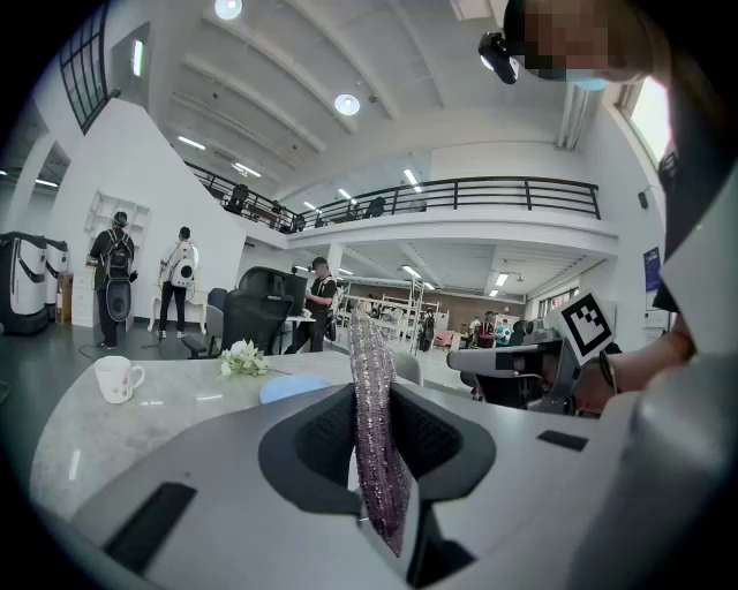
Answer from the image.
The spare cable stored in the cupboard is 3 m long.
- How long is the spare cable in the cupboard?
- The spare cable is 3 m long.
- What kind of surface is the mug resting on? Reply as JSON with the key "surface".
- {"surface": "pale tabletop"}
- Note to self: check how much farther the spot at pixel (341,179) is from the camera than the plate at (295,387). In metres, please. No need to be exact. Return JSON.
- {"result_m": 3.74}
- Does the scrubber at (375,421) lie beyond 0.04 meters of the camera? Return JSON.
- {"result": true}
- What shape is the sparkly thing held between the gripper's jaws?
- It is long and narrow, tapering towards its lower end.
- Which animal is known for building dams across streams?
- The beaver
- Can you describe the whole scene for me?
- A gripper holds a glittery object over a pale table with a mug, white flowers and something blue on it. Behind it is a large, bright indoor space with a railed upper level, office chairs and several people. Someone wearing a head-mounted light leans in close at the right.
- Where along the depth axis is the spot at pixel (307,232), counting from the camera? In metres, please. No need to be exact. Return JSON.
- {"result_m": 4.46}
